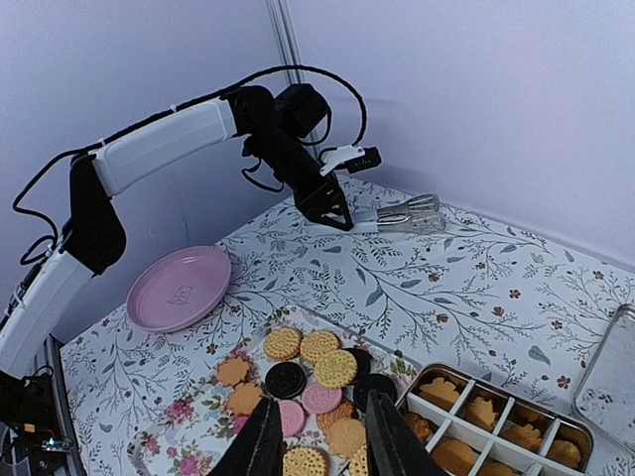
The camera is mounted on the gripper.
I can touch the flowered rectangular tray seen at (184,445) with my fingertips by moving 6.0 inches to the left, 10.2 inches down and 4.7 inches forward.
